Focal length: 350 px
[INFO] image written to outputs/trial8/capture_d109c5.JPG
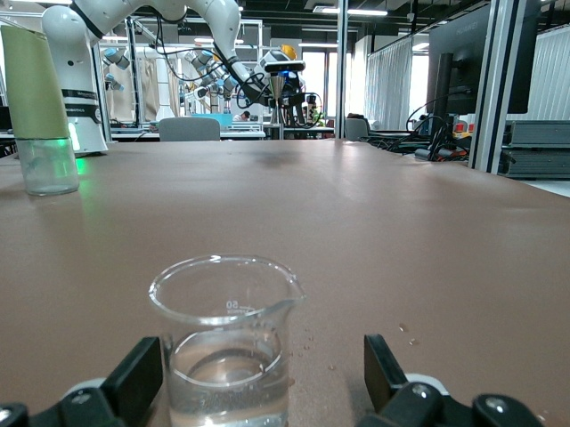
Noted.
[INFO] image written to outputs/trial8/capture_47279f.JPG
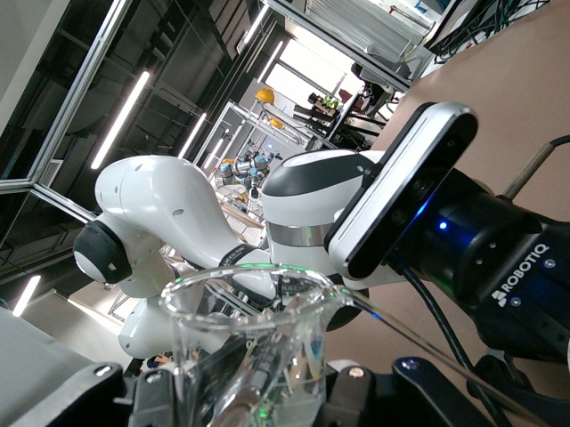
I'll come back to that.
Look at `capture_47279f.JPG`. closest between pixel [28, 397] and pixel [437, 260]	pixel [437, 260]
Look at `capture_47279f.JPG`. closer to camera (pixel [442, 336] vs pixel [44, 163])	pixel [442, 336]
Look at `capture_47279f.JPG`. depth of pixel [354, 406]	9.5cm
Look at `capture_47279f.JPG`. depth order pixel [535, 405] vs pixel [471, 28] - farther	pixel [471, 28]
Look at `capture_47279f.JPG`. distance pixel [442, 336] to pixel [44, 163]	159.5cm
